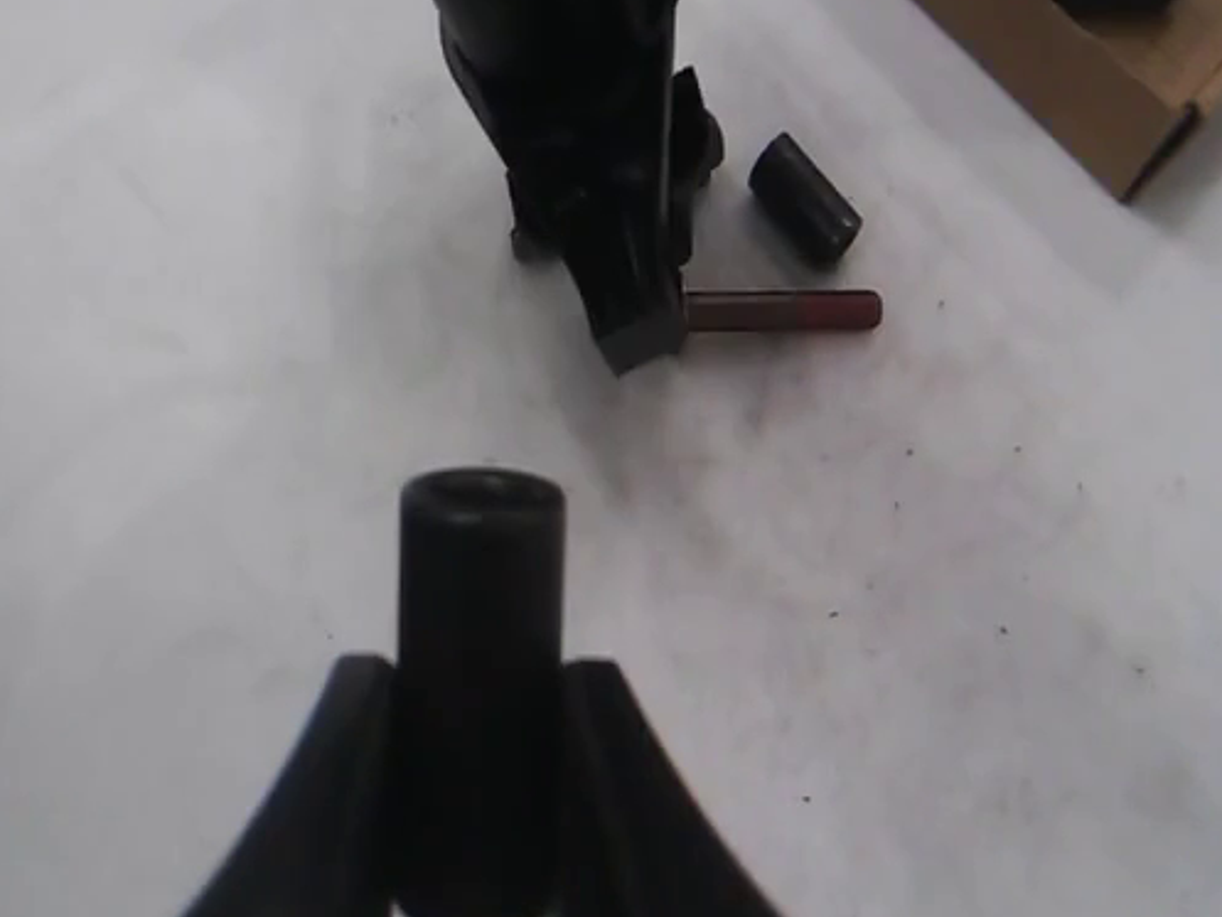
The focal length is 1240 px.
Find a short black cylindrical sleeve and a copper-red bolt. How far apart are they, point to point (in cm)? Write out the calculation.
Short black cylindrical sleeve: at (483, 566), depth ≈ 10.8 cm
Copper-red bolt: at (790, 308), depth ≈ 35.5 cm
Offset across the image ≈ 9.5 cm
Depth offset = 35.5 - 10.8 = 24.7 cm
Straight-line distance = sqrt(offset across the image^2 + depth offset^2) = sqrt(9.5^2 + 24.7^2) = 26.5 cm
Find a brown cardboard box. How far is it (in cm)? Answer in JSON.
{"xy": [1011, 50], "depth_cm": 39.3}
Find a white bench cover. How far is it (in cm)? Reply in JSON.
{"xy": [18, 335], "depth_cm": 35.3}
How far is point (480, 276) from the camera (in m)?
0.362
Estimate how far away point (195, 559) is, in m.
0.327
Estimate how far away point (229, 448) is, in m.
0.340
